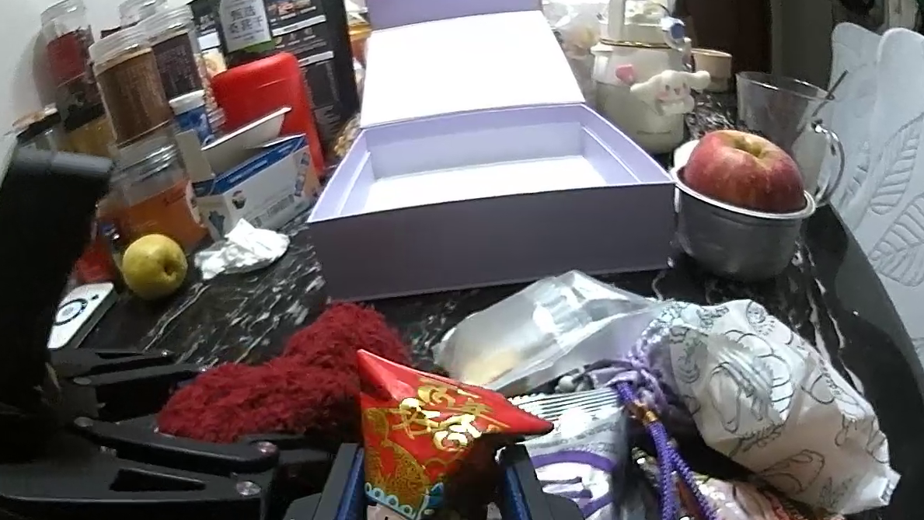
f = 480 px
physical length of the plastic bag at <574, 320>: 8.1 centimetres
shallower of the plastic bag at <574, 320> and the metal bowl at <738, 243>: The plastic bag
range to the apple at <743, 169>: 20.9 centimetres
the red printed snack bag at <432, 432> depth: 10.4 centimetres
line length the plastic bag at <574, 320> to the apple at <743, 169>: 15.3 centimetres
